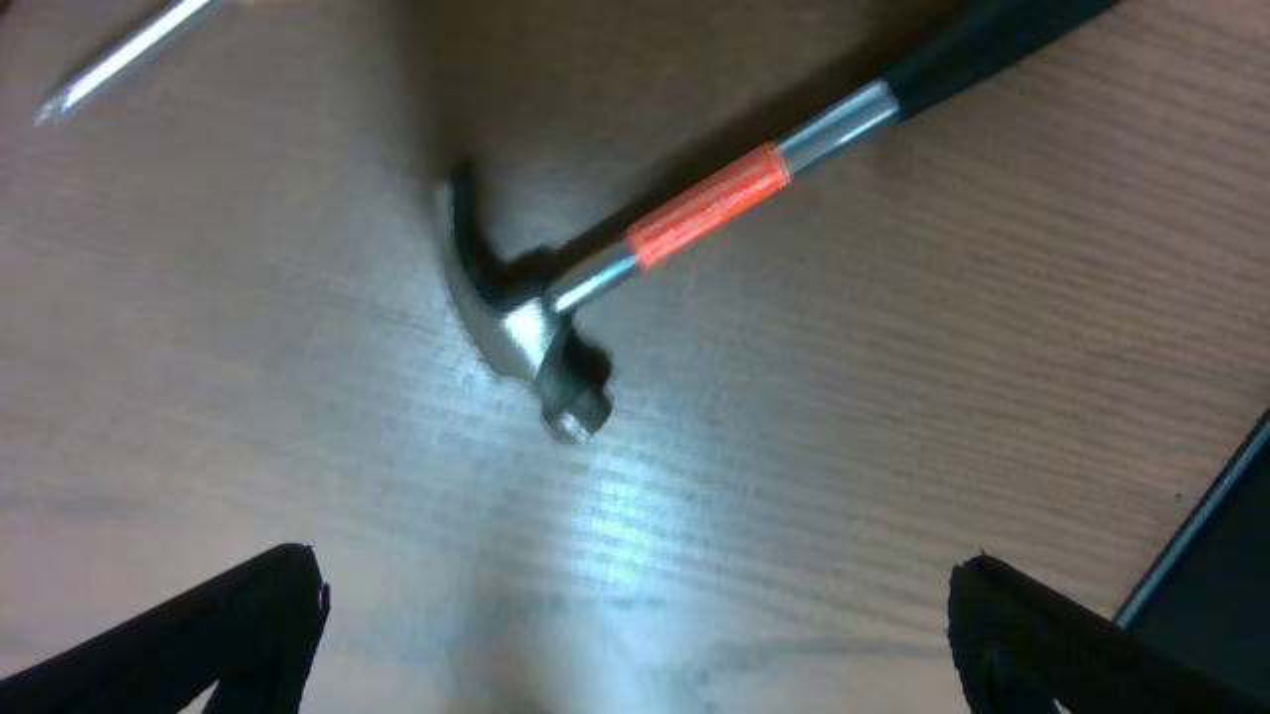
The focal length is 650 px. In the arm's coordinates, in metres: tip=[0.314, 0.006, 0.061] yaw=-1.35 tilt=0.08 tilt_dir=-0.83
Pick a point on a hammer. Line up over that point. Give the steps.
Hammer: pixel (518, 298)
Going straight down, the gripper lands at: (616, 372)
Gap right in the image ≈ -0.022 m
Gap up in the image ≈ 0.024 m
Image right, in the arm's axes = (cos(yaw), sin(yaw)) = (cos(-1.35), sin(-1.35)) = (0.219, -0.976)
Image up, in the arm's axes = (-sin(yaw), cos(yaw)) = (0.976, 0.219)
Move = gap right × image right + gap up × image up = -0.022 × (0.219, -0.976) + 0.024 × (0.976, 0.219) = (0.019, 0.027) m
New position = tip + move = (0.314, 0.006) + (0.019, 0.027) = (0.333, 0.033) m
Length of the move = √(0.019² + 0.027²) = 0.033 m
Lined up to begin with (within 0.02 m)? 0.033 ≥ 0.02, so no
